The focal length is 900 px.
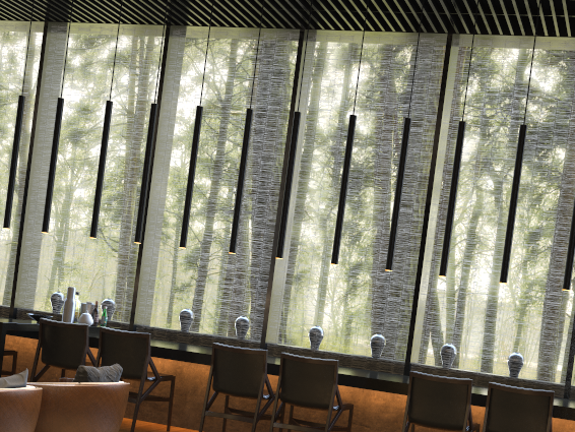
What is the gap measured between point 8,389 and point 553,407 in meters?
3.95

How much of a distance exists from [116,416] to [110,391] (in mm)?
174

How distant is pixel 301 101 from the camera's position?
9.25 m

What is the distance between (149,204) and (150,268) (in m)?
0.67

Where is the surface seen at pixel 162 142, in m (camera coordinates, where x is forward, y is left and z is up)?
(9.81, 1.32, 0.75)

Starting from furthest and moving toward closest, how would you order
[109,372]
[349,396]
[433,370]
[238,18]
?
[238,18], [433,370], [349,396], [109,372]

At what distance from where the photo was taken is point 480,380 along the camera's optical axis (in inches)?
323

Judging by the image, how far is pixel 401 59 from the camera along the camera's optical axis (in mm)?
8932

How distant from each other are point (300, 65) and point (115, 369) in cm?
473

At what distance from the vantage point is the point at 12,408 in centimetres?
431

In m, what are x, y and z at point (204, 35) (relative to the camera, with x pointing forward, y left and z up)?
(9.74, 0.85, 1.85)

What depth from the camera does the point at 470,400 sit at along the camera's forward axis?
6254 millimetres

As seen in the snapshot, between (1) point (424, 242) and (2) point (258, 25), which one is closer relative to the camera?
(1) point (424, 242)

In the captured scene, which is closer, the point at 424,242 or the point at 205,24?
the point at 424,242

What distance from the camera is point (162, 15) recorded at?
9.52m

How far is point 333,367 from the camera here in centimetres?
663

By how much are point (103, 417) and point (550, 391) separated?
3.01 metres

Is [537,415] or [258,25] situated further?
[258,25]

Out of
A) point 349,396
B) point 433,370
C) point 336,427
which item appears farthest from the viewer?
point 433,370

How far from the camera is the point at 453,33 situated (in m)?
8.70

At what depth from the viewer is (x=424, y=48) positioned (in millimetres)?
22473

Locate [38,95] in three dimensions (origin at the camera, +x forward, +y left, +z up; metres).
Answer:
(10.30, 2.71, 1.29)

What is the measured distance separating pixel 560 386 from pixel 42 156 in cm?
615
